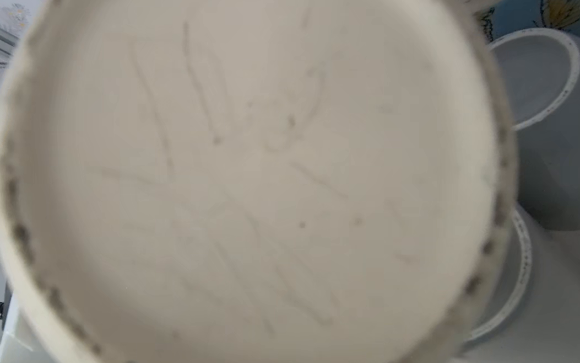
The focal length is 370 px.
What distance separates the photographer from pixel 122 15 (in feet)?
0.177

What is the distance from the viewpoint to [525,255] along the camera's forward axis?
6.46 inches

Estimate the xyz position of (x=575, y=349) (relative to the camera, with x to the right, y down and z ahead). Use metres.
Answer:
(0.141, 0.081, 0.218)

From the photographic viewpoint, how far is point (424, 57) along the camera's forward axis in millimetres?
63

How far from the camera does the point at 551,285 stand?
179 millimetres

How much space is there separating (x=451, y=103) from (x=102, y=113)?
5.2cm

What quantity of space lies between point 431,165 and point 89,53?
53 mm

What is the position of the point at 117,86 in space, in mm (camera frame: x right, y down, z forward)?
(-26, -13, 53)

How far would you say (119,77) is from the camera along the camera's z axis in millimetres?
53

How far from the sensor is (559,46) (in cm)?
19.7

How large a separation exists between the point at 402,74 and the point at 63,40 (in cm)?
5.1

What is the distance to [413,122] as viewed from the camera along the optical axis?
6.1 centimetres

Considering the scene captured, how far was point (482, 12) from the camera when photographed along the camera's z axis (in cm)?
22.5

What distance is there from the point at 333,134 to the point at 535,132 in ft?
0.557

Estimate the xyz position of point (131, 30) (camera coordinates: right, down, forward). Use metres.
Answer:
(-0.024, -0.021, 0.054)

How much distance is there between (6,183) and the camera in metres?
0.047

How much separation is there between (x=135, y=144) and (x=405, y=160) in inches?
1.57
